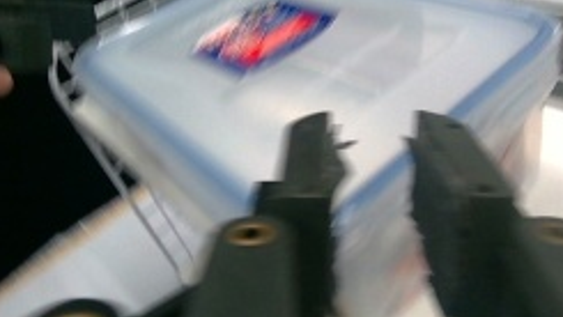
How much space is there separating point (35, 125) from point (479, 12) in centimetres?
105.6

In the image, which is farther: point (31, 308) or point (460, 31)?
point (31, 308)

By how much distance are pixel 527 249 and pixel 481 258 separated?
0.037 feet

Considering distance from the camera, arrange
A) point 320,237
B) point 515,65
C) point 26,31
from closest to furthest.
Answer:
point 320,237 → point 515,65 → point 26,31

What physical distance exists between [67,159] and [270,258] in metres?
1.186

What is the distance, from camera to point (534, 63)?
0.186 meters

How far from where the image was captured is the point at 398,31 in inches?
8.93

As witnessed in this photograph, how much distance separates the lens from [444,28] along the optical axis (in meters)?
0.218

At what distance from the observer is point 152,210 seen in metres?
0.580

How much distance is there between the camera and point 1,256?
3.811 ft

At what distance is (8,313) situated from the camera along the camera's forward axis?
1.753 ft

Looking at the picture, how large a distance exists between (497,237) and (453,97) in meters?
0.114

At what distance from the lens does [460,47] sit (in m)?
0.205

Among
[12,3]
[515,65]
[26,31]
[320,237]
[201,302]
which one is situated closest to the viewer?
[201,302]

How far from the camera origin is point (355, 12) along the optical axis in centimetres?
25.0

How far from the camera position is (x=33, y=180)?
1.134m

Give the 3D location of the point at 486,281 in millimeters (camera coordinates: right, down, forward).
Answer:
(33, 20, 80)

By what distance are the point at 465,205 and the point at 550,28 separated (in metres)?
0.155

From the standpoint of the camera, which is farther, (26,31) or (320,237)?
(26,31)

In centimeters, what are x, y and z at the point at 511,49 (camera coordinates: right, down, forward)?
(9.4, -4.4, 19.3)

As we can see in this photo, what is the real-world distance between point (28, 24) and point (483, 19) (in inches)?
7.91

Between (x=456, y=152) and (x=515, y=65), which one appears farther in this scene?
(x=515, y=65)

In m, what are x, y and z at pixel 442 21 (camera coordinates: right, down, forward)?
(0.075, -0.064, 0.223)
